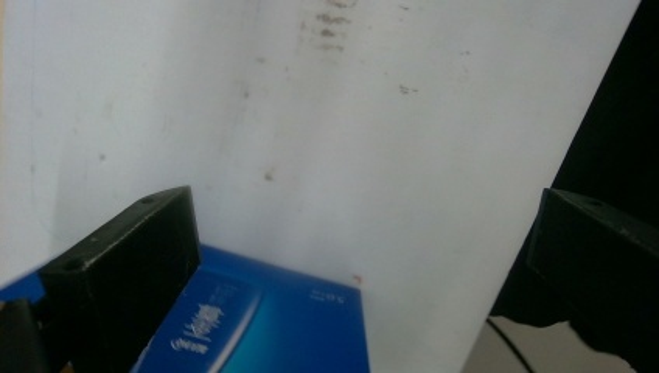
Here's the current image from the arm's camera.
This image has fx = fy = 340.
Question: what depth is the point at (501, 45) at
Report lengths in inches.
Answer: 11.1in.

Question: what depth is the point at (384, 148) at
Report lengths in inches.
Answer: 12.0in.

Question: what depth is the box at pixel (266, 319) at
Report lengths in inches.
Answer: 10.2in.

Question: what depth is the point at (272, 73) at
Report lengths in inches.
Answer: 11.4in.

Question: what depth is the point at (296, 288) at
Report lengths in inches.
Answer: 12.2in.

